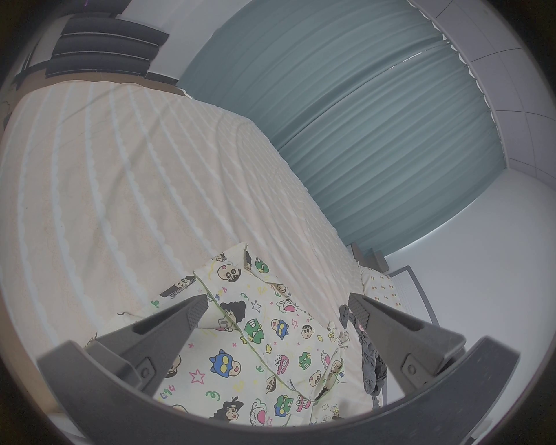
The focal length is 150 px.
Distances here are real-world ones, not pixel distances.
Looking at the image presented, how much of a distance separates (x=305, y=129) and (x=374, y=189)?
881mm

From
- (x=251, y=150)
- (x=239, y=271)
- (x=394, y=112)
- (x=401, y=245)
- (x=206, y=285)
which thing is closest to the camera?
(x=206, y=285)

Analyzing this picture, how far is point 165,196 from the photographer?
26.4 cm

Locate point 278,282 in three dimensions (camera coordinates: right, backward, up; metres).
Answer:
(0.005, -0.372, -0.156)

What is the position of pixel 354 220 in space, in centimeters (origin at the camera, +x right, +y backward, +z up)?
(82.8, -148.5, 2.4)

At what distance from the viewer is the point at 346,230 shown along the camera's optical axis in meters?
1.56

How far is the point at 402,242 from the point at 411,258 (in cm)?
24.9

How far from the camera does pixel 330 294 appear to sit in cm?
57.3

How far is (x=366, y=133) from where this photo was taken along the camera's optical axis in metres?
1.10

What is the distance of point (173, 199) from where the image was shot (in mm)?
276

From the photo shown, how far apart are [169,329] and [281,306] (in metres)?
0.34

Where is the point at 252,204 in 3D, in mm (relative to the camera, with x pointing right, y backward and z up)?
(-81, -489, 60)

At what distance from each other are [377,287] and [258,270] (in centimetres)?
114.9

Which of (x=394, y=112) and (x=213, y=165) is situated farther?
(x=394, y=112)

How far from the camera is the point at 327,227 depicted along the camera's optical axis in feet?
3.61

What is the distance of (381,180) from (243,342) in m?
1.60

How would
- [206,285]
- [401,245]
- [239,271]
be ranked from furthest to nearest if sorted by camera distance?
[401,245] → [239,271] → [206,285]

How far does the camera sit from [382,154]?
1135mm

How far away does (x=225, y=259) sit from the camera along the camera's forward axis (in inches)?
12.04

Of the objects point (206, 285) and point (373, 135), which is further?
point (373, 135)

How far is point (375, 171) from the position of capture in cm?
122.5

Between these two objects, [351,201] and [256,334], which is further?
[351,201]

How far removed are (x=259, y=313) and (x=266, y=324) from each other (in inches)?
1.21
